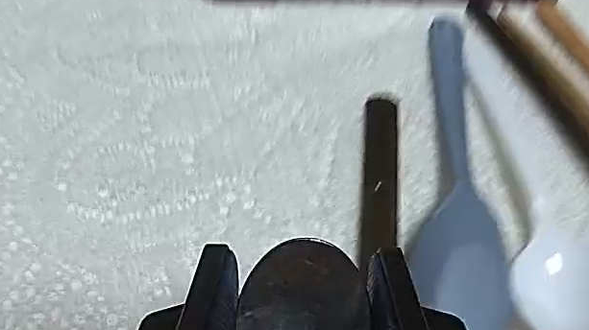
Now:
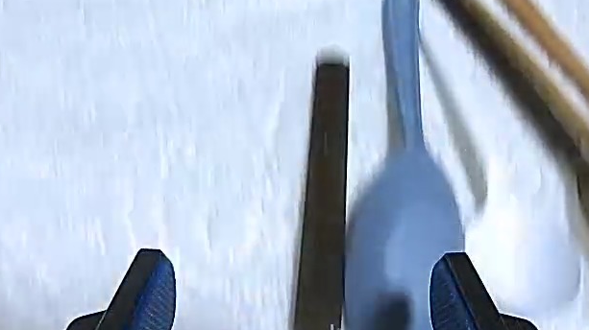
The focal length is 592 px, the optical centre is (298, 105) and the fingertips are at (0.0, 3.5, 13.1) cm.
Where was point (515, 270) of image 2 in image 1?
[558, 299]
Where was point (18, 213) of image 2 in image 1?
[85, 260]
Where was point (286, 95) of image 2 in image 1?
[338, 135]
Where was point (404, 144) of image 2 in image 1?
[452, 182]
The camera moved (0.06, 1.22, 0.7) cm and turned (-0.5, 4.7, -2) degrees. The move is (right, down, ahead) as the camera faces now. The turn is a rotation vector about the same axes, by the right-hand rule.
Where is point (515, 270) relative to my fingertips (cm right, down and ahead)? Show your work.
Match in image 1: (558, 299)
Lens distortion: too large to triangulate
Estimated depth ≈ 15.8 cm
Right of the camera ≈ 6.3 cm
Down from the camera ≈ 4.7 cm
Offset = (right, down, depth) - fingertips = (6.3, 4.7, 15.8) - (0.0, 3.5, 13.1) = (6.3, 1.2, 2.7) cm
Between the fingers? no
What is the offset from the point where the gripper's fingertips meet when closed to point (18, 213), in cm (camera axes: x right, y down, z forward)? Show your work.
Match in image 1: (85, 260)
Lens distortion: significant, but it mostly cancels in the depth
Corrected for the turn = (85, 260) rotated by (0.5, -4.7, 2) degrees = (23, 251)
Shift in y = 251 - 213 = 38 px
Pixels from centre = 251 - 105 = 146 px
Depth = (focal length * move down - pixels from centre * move ahead) / shift = (592 * 1.22 - 146 * 0.7) / 38 = (722.24 - 102.2) / 38 = 620.04 / 38 = 16.3 cm
Right of the camera ≈ -8.5 cm
Down from the camera ≈ 3.3 cm
Offset = (right, down, depth) - fingertips = (-8.5, 3.3, 16.3) - (0.0, 3.5, 13.1) = (-8.5, -0.2, 3.2) cm
Between the fingers? no
